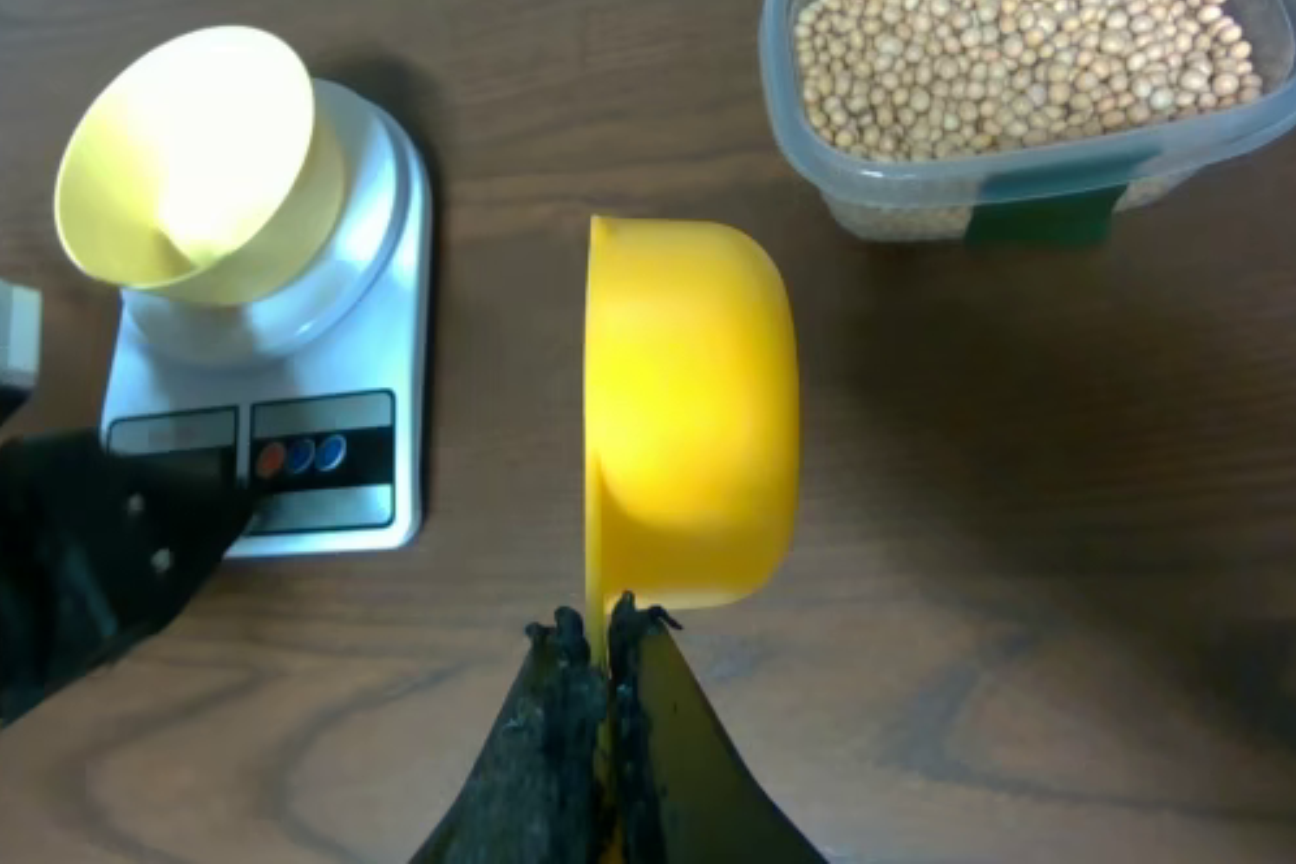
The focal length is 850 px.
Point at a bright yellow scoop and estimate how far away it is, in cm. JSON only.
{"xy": [693, 370], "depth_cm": 10.1}
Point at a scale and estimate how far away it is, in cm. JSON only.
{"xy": [264, 391], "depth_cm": 35.4}
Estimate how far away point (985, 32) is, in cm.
28.6
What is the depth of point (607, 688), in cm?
7.6
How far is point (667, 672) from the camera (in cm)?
7.8
